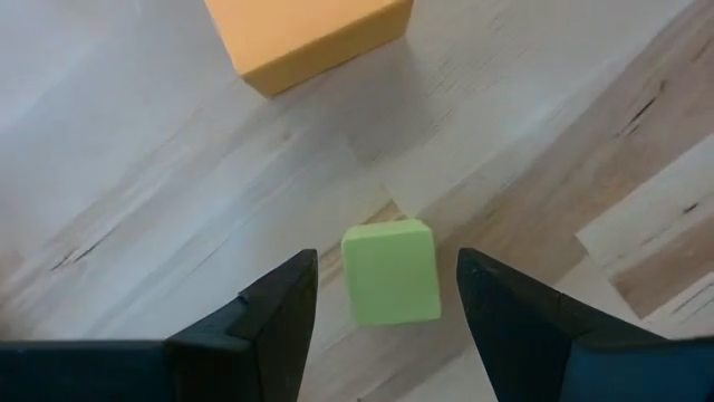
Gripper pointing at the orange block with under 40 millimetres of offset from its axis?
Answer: No.
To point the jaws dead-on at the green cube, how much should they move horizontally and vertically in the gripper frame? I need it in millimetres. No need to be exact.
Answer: Centering the claw on the green cube means moving it 1 millimetre left and 3 millimetres down.
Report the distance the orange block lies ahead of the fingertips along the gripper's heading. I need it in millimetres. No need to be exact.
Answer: The approach depth from the fingertips to the orange block is about 27 millimetres.
